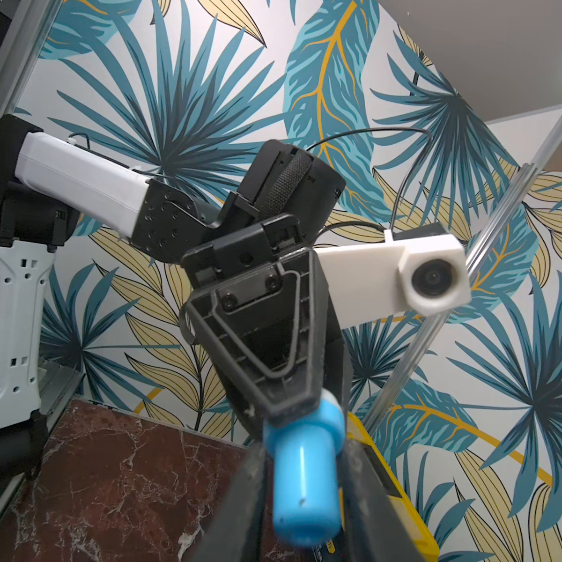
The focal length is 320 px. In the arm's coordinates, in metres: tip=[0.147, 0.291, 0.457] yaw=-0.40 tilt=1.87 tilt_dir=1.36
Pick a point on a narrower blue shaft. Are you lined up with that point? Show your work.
Narrower blue shaft: at (301, 476)
Spot straight below the gripper: (305, 456)
Gap right in the image ~ -0.004 m
Gap up in the image ~ -0.015 m
Image right, in the arm's axes = (cos(yaw), sin(yaw)) = (cos(-0.40), sin(-0.40)) = (0.921, -0.389)
Image up, in the arm's axes = (-sin(yaw), cos(yaw)) = (0.389, 0.921)
Move = gap right * image right + gap up * image up = -0.004 * (0.921, -0.389) + (-0.015) * (0.389, 0.921) = (-0.010, -0.012) m
New position = tip + move = (0.147, 0.291) + (-0.010, -0.012) = (0.137, 0.279) m
Length of the move = sqrt((-0.010)**2 + (-0.012)**2) = 0.016 m
Lined up (within 0.02 m)? 0.016 < 0.02, so yes
